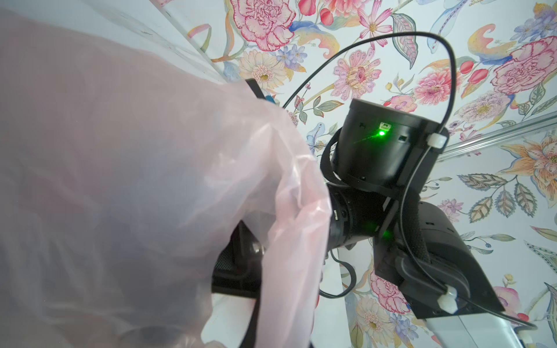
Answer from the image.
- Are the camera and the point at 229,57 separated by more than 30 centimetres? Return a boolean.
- true
